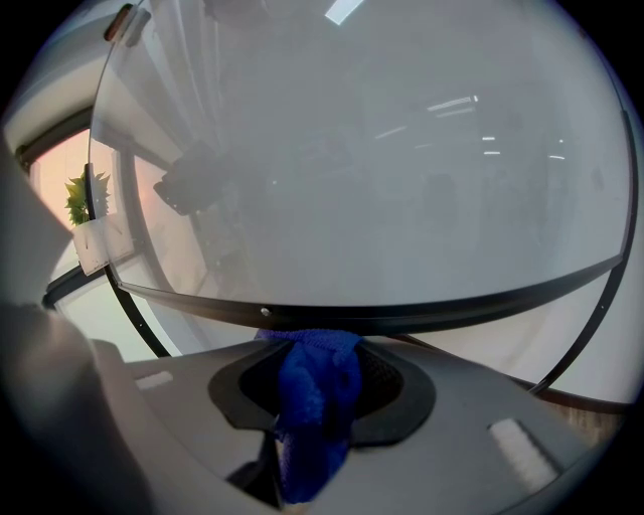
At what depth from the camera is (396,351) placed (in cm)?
6.6

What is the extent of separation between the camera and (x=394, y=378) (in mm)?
52

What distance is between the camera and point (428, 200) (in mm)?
64

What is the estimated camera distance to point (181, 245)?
115mm

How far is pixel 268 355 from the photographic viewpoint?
68mm

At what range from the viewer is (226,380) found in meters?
0.04

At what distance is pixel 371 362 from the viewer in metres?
0.07

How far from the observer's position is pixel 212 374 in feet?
0.14
